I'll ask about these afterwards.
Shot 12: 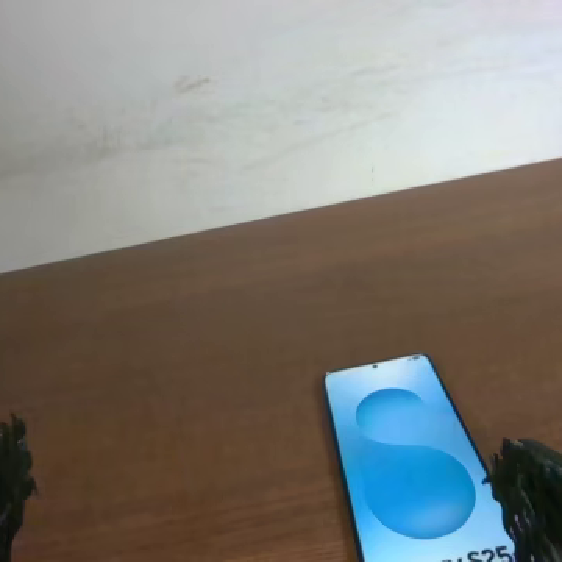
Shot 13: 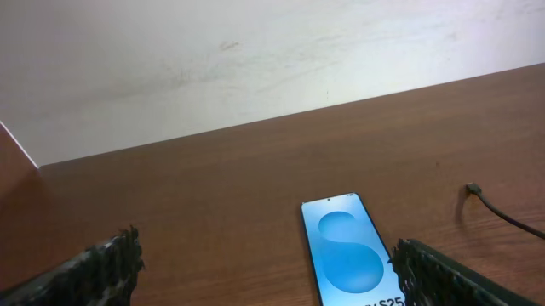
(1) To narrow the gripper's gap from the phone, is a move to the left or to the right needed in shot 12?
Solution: right
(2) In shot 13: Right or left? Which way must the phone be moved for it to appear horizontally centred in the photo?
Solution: left
